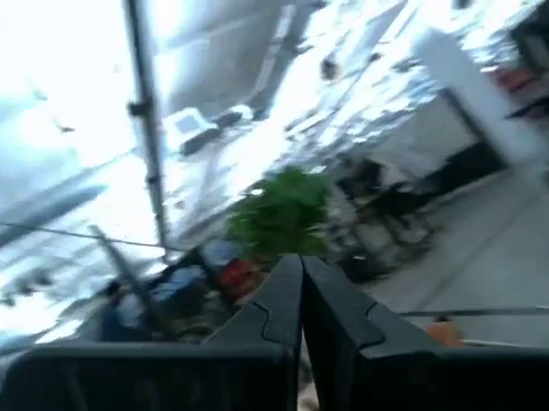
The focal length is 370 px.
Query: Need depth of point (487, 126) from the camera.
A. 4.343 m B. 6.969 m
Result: A
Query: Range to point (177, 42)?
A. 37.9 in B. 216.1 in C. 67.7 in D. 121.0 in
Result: D
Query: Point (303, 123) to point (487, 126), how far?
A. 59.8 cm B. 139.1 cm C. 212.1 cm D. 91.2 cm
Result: C
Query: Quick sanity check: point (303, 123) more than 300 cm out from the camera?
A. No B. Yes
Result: B
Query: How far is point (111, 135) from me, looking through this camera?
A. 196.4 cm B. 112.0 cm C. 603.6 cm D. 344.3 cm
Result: D
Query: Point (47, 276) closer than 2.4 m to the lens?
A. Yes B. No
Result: B
